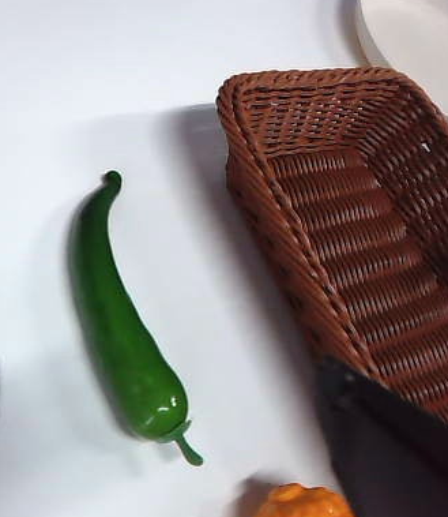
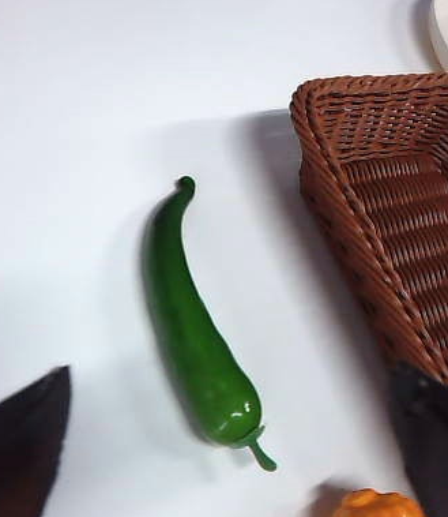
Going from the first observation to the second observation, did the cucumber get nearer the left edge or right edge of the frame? Right edge.
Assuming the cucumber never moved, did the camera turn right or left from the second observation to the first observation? Right.
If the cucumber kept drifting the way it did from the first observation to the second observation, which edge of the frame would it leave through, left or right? Right.
